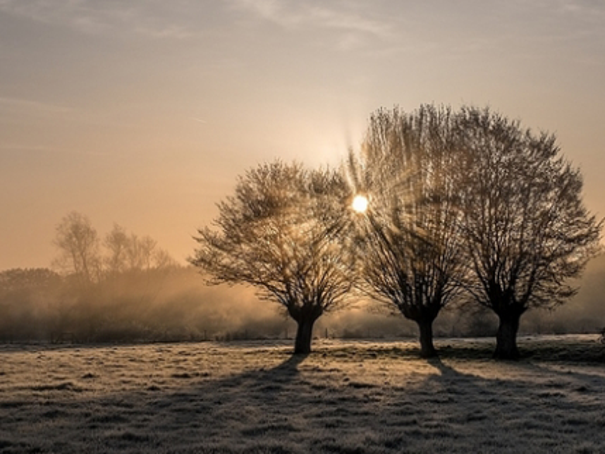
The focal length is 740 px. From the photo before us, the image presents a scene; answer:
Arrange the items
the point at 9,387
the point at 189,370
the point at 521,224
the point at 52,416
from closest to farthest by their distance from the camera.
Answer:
the point at 52,416, the point at 9,387, the point at 189,370, the point at 521,224

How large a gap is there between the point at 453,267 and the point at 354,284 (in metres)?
6.84

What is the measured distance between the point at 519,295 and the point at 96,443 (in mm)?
35035

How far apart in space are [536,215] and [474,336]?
29.2 m

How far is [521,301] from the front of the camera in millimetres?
46306

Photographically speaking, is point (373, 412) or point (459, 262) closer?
point (373, 412)

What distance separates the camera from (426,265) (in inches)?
1848

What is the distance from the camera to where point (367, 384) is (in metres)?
28.1

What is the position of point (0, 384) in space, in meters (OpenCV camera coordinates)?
(-11.91, 6.21, 29.70)

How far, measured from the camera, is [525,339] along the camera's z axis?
60.2m

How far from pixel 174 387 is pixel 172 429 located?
9056 millimetres

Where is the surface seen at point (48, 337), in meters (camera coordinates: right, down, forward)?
(-26.56, 11.60, 78.63)

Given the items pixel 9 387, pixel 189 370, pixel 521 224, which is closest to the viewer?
pixel 9 387

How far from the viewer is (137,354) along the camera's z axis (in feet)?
157

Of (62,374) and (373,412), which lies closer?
(373,412)

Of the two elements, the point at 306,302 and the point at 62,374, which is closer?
the point at 62,374

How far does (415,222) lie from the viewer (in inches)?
1840

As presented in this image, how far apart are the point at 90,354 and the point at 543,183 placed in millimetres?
30494

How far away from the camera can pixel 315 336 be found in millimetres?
75559

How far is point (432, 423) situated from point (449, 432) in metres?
1.19

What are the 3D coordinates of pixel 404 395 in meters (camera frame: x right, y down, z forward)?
(3.45, 5.71, 25.04)

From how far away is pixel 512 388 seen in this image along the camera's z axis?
26.7 metres

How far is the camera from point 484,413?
20630 mm
